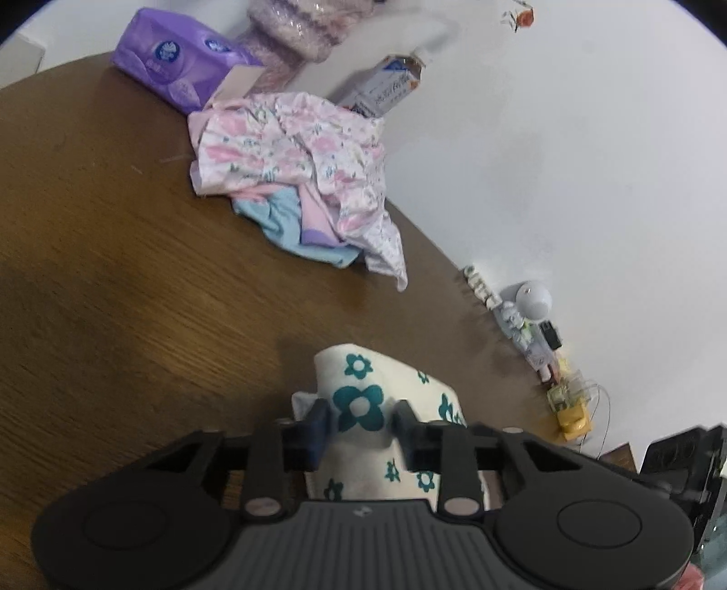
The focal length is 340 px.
does the point at 101,410 sit further than 20cm away from the lens no
Which is the more faraway one, the point at 186,418 or the point at 313,154? It's the point at 313,154.
Estimate the camera's range to the point at 600,164. I need it in centimeters. The depth is 47.8cm.
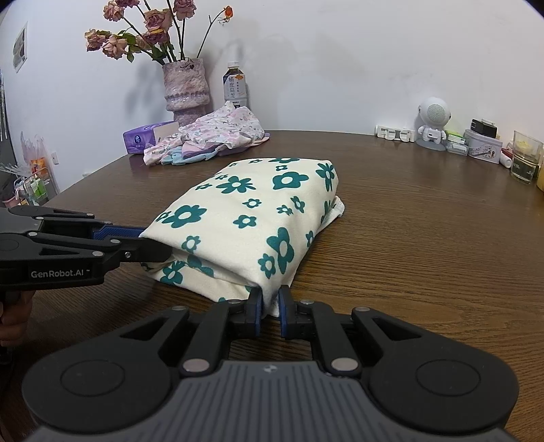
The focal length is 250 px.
does the point at 100,381 sit further than 2cm away from the lens yes
Which is the more faraway one, the point at 468,157 or the point at 281,190? It's the point at 468,157.
Estimate the camera's range to the point at 339,21. I need it in centimeters. The depth is 48.1cm.
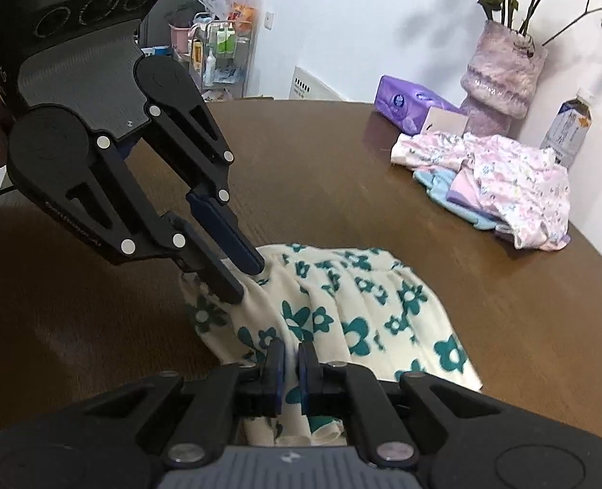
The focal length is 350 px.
does the point at 420,45 sit further than 40cm away from the lens yes
Which is the more faraway one, the point at 282,18 or the point at 380,414? It's the point at 282,18.
Estimate the camera's range to the point at 63,80. I need it in centimeters. The depth is 13.4cm.
